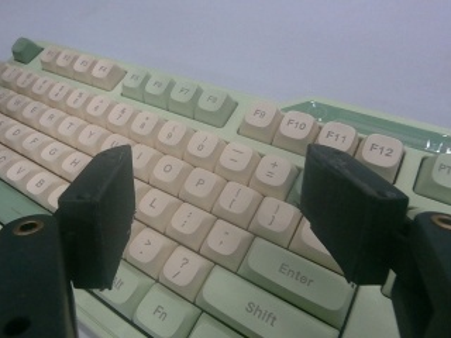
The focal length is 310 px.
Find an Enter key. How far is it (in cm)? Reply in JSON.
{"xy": [302, 282], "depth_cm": 11.3}
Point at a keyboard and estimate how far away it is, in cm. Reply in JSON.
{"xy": [229, 272], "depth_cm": 12.2}
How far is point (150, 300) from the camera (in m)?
0.12
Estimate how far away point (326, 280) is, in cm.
11.2
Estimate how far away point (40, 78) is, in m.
0.22
